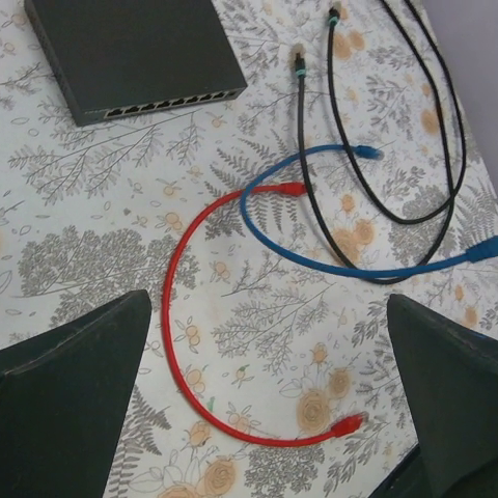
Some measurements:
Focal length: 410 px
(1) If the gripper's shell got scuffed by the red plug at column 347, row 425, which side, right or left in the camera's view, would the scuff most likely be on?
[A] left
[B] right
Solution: B
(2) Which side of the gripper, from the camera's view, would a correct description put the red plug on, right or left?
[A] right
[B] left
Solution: A
